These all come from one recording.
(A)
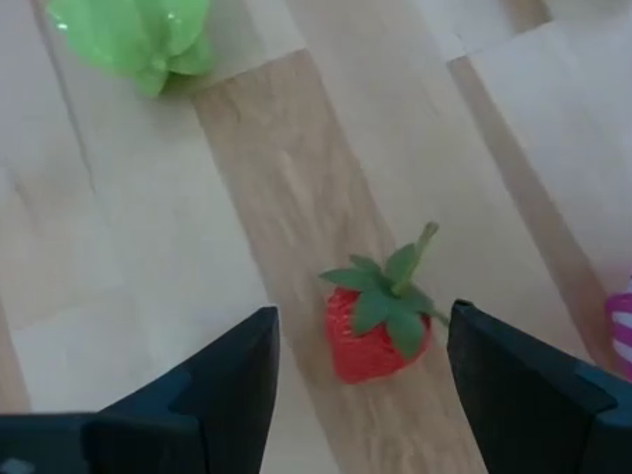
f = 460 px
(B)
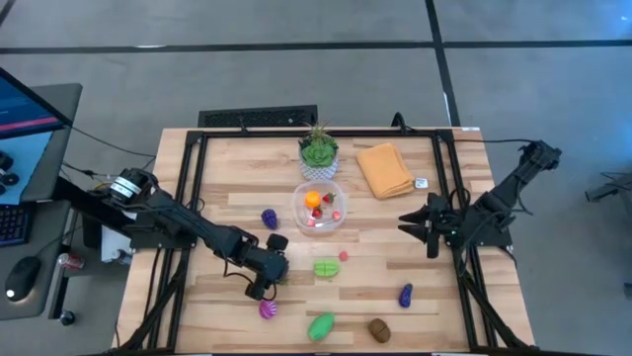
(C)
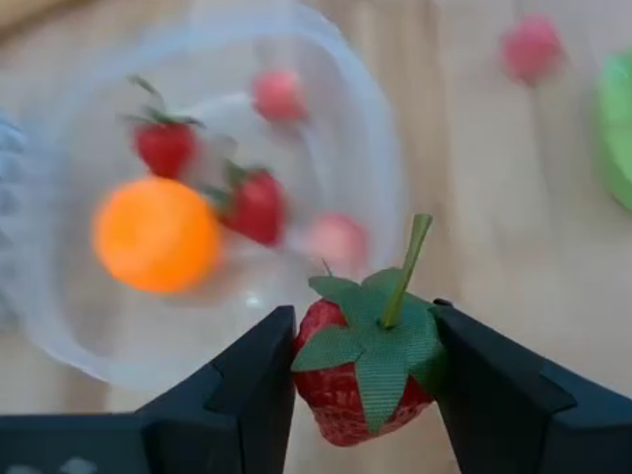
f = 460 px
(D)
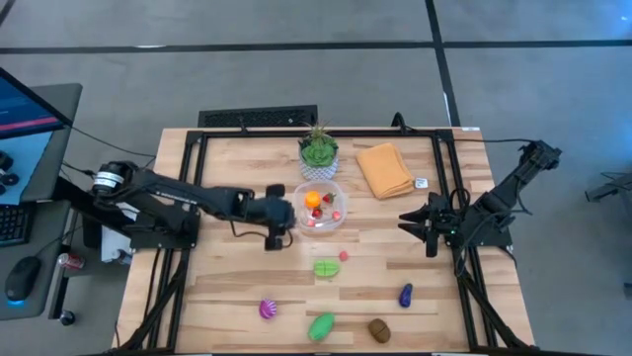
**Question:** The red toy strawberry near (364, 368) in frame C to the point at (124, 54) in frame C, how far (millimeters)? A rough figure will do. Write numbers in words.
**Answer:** two hundred ninety-one millimetres

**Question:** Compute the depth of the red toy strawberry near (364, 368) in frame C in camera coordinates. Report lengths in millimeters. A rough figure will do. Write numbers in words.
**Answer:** eighty-one millimetres

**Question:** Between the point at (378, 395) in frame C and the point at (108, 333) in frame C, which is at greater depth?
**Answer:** the point at (108, 333) in frame C

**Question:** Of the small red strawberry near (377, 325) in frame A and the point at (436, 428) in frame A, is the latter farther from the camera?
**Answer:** yes

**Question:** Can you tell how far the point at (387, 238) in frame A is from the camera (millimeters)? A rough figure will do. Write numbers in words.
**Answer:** one hundred fifty-five millimetres

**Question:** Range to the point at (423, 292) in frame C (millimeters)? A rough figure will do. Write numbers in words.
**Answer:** two hundred fourteen millimetres

